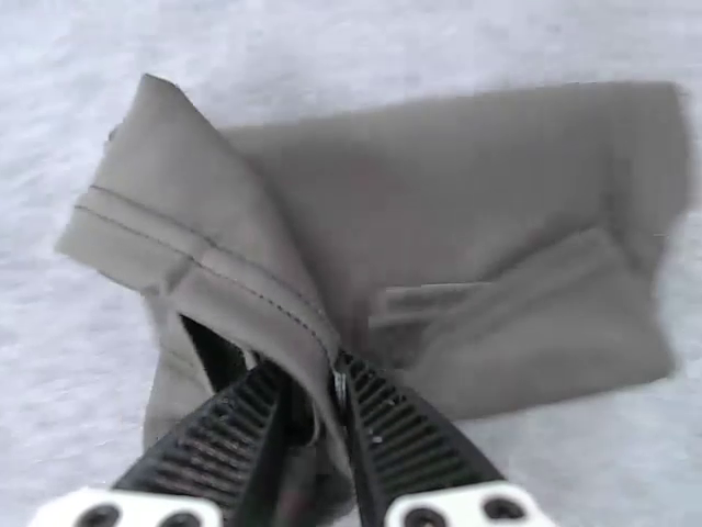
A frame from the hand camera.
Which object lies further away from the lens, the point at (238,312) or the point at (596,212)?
the point at (596,212)
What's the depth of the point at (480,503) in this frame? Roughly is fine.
7 centimeters
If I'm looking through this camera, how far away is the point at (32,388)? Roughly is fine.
21 centimeters
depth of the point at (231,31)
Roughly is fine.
20 centimeters
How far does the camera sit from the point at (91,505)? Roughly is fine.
7 centimeters
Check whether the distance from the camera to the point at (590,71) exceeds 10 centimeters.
yes
